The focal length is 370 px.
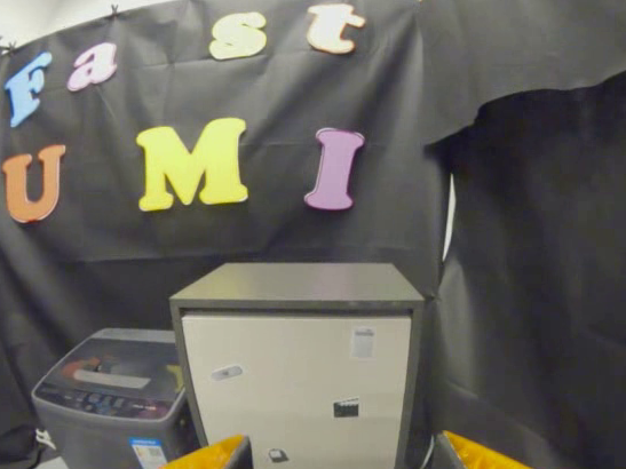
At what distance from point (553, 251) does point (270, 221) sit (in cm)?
83.1

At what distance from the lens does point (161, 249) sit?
3.840ft

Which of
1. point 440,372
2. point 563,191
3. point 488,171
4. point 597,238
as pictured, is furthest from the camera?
point 440,372

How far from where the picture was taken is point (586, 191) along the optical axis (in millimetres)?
513

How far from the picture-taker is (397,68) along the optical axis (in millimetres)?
1139

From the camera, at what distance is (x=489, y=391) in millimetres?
845

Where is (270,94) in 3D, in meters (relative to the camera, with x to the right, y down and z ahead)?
(-0.142, -0.522, 1.128)

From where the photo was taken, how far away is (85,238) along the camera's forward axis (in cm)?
115.9

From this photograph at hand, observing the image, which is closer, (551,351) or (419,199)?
(551,351)

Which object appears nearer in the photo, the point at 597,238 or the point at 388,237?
the point at 597,238

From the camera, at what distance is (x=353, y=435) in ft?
1.808

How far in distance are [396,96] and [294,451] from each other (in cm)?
117.9

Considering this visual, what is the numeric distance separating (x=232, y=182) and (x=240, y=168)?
54 mm

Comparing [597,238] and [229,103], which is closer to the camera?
[597,238]

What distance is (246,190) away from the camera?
1.156 metres

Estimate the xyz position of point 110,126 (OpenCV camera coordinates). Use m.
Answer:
(-0.688, -0.459, 1.109)

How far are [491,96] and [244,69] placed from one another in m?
0.811

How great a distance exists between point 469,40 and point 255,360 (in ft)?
2.875

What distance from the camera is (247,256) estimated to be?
3.958ft

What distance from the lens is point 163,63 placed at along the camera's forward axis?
1091mm

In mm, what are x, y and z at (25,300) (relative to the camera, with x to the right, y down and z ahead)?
(-1159, 215, 1159)

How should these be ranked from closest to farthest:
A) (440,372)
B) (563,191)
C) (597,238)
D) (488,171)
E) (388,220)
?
1. (597,238)
2. (563,191)
3. (488,171)
4. (440,372)
5. (388,220)

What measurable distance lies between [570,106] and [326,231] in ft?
2.833
